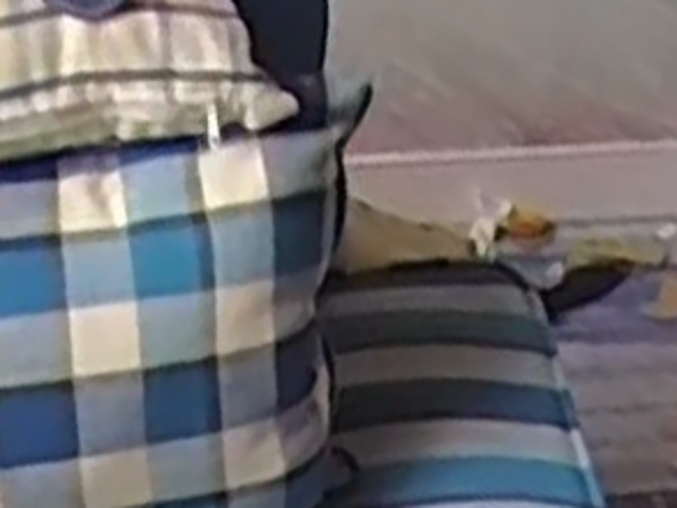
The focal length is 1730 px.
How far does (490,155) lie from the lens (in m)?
2.120

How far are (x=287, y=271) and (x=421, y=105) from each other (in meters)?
0.988

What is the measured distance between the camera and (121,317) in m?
1.036

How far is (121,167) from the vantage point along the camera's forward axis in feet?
3.445

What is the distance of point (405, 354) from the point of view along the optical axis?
1352 mm

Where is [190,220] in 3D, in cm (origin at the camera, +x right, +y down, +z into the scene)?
(-8.9, -2.0, 105.3)

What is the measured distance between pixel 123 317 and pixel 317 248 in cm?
13.9

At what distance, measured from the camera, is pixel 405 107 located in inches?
80.81

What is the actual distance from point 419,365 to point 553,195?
88.8cm

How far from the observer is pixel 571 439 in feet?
4.179

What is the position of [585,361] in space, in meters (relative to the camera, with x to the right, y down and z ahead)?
(0.286, 0.124, 1.995)

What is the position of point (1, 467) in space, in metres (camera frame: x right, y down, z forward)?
(-0.201, 0.127, 1.028)

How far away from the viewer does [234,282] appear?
3.467 ft

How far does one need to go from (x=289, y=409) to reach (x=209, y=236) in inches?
5.26

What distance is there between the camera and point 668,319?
205.8 cm

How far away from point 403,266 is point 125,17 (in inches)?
22.31

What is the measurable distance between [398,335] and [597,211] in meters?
0.883

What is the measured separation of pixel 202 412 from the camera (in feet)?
3.490
